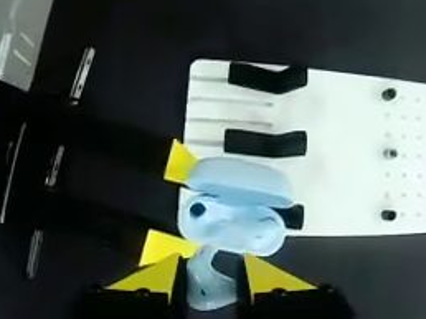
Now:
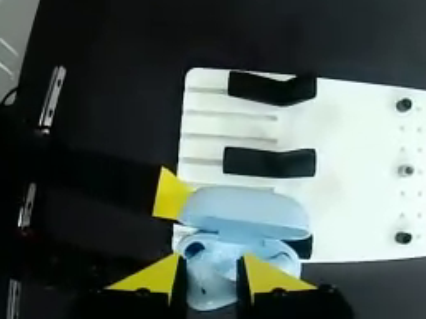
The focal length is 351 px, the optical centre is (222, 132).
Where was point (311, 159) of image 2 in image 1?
[302, 140]
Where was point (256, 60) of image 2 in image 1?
[254, 53]
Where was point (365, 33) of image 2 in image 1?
[354, 29]
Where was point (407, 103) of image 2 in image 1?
[391, 92]
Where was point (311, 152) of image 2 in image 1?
[302, 134]
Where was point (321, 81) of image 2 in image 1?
[311, 72]
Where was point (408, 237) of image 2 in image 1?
[393, 214]
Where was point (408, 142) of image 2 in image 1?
[393, 129]
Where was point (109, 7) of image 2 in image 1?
[120, 4]
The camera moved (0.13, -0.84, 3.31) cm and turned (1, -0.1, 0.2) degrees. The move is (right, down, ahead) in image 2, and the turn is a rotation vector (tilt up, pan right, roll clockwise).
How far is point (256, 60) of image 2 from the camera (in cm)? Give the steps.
Match in image 1: (254, 53)
Lens distortion: small
With the camera's turn undone = (254, 53) rotated by (-1, 0.1, -0.2) degrees = (254, 59)
Parallax in x = 254 - 256 = -2 px, too small to triangulate
Estimated depth ~ 30.5 cm
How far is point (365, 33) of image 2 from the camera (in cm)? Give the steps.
Match in image 1: (354, 29)
Lens distortion: too large to triangulate
Estimated depth ~ 31.5 cm
